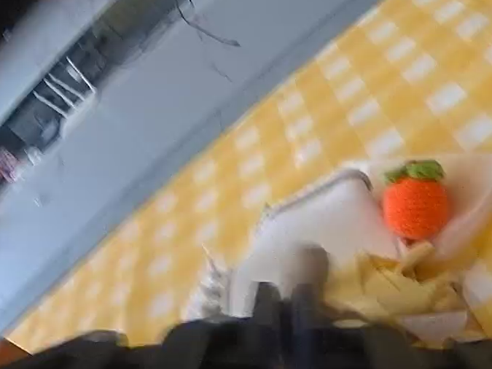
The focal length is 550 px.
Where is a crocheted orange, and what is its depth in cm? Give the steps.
Position in the image: (411, 208)
Endpoints: (405, 162), (424, 241)
Size in pixels = √((424 - 405)² + (241 - 162)²) = 81 px
True size ≈ 5.5 cm
Distance from the camera = focal length · true size / size in pixels = 550 · 5.5 / 81 = 37.3 cm
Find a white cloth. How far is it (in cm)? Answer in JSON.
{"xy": [331, 216], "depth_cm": 40.5}
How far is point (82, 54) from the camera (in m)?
1.85
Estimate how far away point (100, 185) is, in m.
1.86
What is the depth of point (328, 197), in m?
0.42
